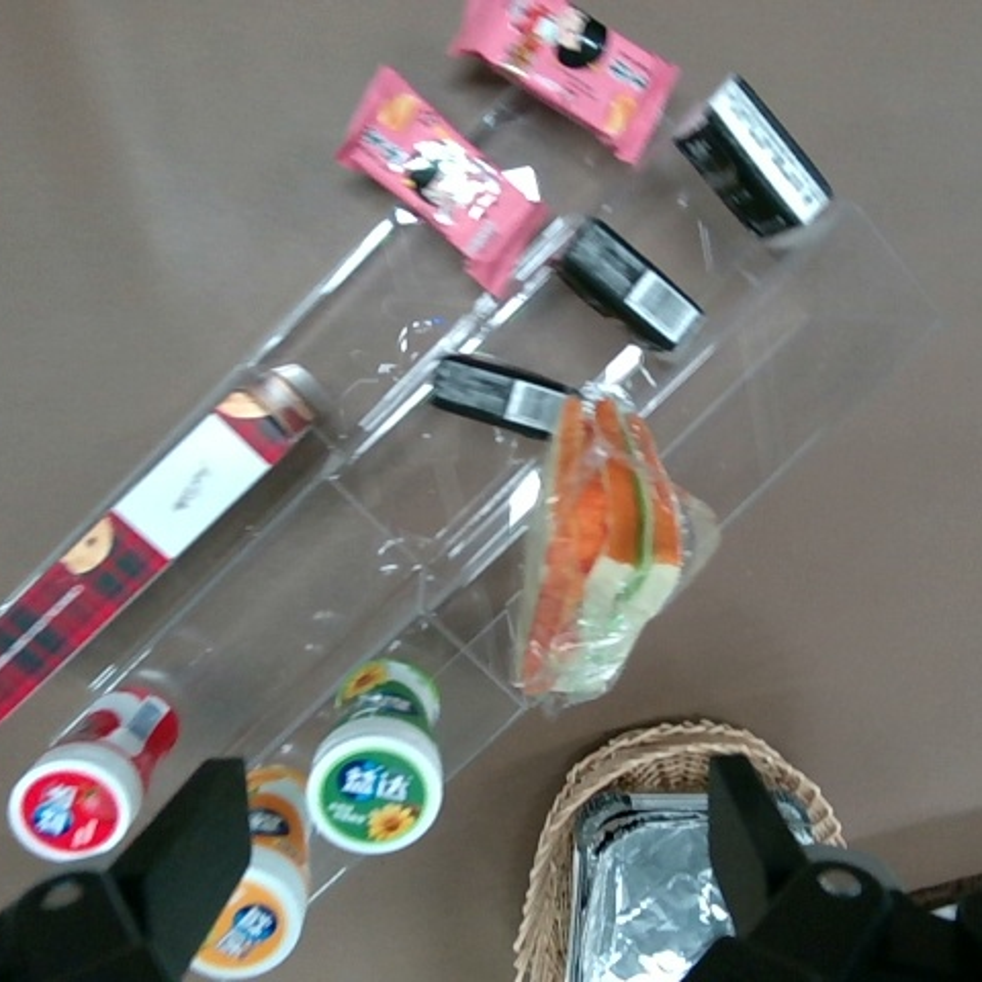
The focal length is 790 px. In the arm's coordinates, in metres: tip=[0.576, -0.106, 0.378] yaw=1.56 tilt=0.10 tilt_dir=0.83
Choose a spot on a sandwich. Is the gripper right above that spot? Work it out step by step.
Sandwich: pixel (606, 543)
Going straight down, the gripper lands at: (479, 462)
Gap right in the picture ≈ 0.046 m
Gap up in the picture ≈ 0.005 m (measured in the arm's xy plane; from this camera angle, the point appears below the landing spot)
Picture right, in the arm's axes = (cos(yaw), sin(yaw)) = (cos(1.56), sin(1.56)) = (0.011, 1.000)
Picture up, in the arm's axes = (-sin(yaw), cos(yaw)) = (-1.000, 0.011)
Move = gap right × picture right + gap up × picture up = 0.046 × (0.011, 1.000) + 0.005 × (-1.000, 0.011) = (-0.004, 0.046) m
Goal = tip + move = (0.576, -0.106) + (-0.004, 0.046) = (0.572, -0.060) m
Distance to move = √((-0.004)² + 0.046²) = 0.046 m
Lined up (within 0.02 m)? 0.046 ≥ 0.02, so no
